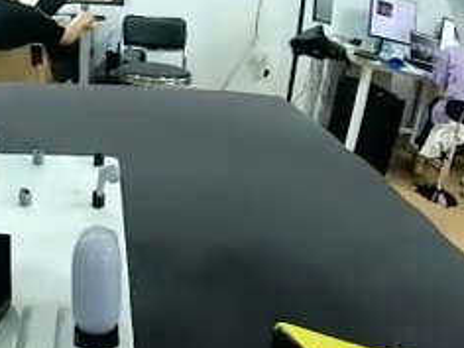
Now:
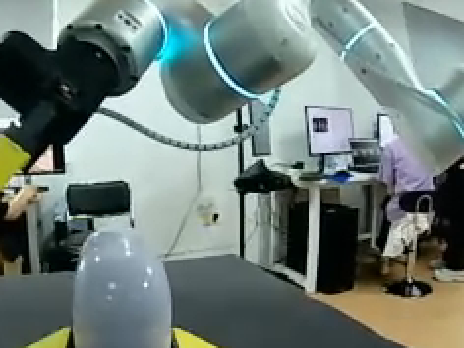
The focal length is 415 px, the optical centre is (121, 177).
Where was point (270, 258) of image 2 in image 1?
[313, 120]
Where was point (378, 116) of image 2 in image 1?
[443, 19]
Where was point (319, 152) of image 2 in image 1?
[378, 34]
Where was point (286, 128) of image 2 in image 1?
[349, 3]
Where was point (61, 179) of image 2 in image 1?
[119, 11]
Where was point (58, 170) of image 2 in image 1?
[116, 1]
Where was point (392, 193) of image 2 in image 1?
[441, 96]
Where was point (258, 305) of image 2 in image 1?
[300, 142]
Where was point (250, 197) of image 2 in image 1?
[303, 60]
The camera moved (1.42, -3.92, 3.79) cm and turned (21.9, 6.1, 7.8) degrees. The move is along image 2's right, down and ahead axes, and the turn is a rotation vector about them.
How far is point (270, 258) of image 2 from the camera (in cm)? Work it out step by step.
Same point in image 1: (313, 120)
Lens distortion: too large to triangulate
Depth by eye ≈ 279.1 cm
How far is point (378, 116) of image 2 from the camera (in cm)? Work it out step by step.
Same point in image 1: (443, 19)
Lens distortion: too large to triangulate
Depth by eye ≈ 292.9 cm
